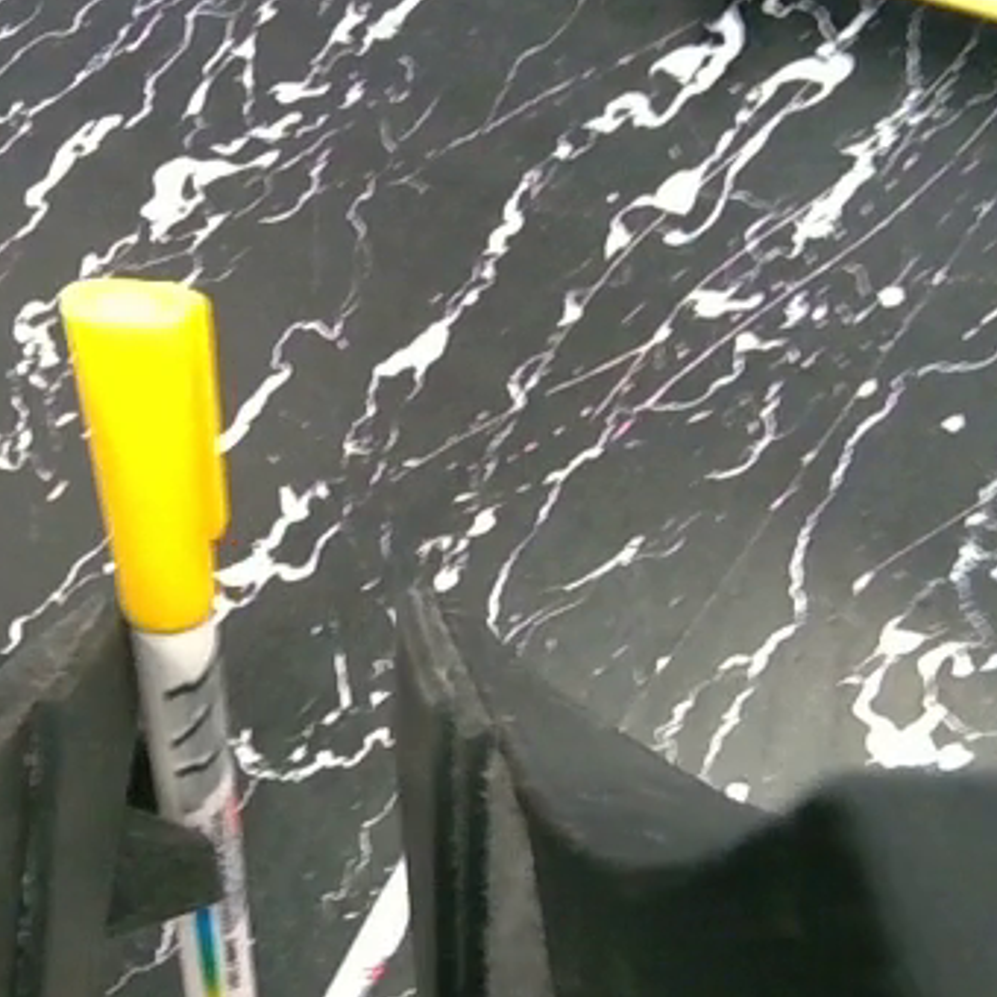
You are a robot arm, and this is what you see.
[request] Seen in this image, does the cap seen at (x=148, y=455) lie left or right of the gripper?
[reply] left
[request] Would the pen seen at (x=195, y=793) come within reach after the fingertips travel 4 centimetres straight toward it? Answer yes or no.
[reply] yes
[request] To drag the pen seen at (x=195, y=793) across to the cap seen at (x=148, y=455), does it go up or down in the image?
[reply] up
